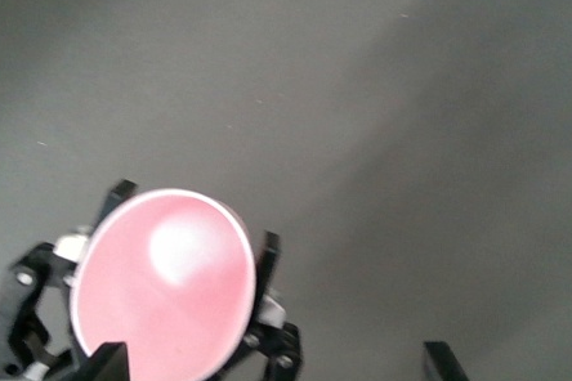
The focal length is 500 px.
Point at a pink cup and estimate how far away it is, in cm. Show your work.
Pixel: (164, 277)
Edge pixels: (86, 251), (245, 327)
Apparent size = √((245 - 86)² + (327 - 251)²) = 176 px
Real size ≈ 7.0 cm
Distance = focal length × real size / apparent size = 500 × 7.0 / 176 = 19.9 cm
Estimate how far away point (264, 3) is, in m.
0.472
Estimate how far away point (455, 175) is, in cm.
52.9
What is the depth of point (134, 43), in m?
0.491
